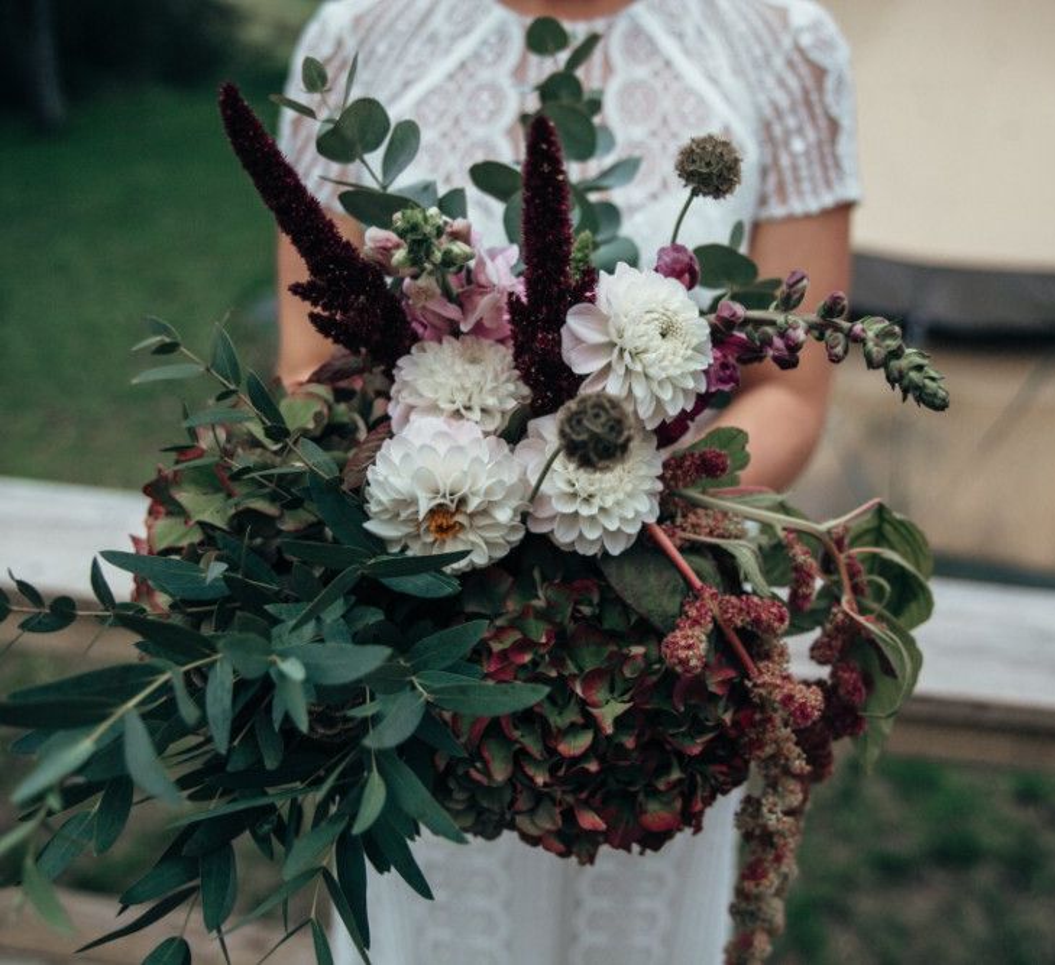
The distance from the camera to the scabiosa seed pod at (595, 430) is 38 in.
The actual distance between the spot at (534, 585) and the burgundy-tinged hydrangea at (592, 727) is close to 3 in.
Between the scabiosa seed pod at (595, 430) and the burgundy amaranthus plume at (544, 274), the distance is 5 in.
The distance from the camera to the white dahlia at (640, 343) is 42 in.
The camera's distance to the burgundy-tinged hydrangea at (592, 727) comes out to 44 in.
The camera is separated from the burgundy amaranthus plume at (544, 274) by 41 in.
The actual distance between the white dahlia at (640, 343) and the spot at (559, 727) is close to 9 in.
Looking through the camera, the spot at (534, 585) is about 45 in away.
